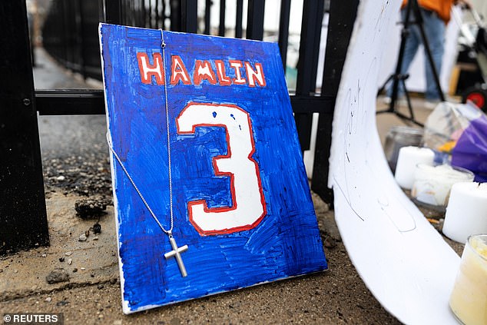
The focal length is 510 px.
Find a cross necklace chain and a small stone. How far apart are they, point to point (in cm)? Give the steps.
Cross necklace chain: pixel (169, 232), depth ≈ 66.6 cm
Small stone: pixel (90, 208), depth ≈ 86.7 cm
Gap in the image plane ≈ 16.4 cm
Depth gap = 86.7 - 66.6 = 20.1 cm
Straight-line distance = √(gap in the image plane² + depth gap²) = √(16.4² + 20.1²) = 25.9 cm
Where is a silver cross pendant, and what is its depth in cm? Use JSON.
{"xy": [177, 255], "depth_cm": 65.8}
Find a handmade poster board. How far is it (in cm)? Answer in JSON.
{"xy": [206, 167], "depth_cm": 71.7}
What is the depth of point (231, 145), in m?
0.740
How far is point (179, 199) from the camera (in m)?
0.689
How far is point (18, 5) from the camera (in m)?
0.676
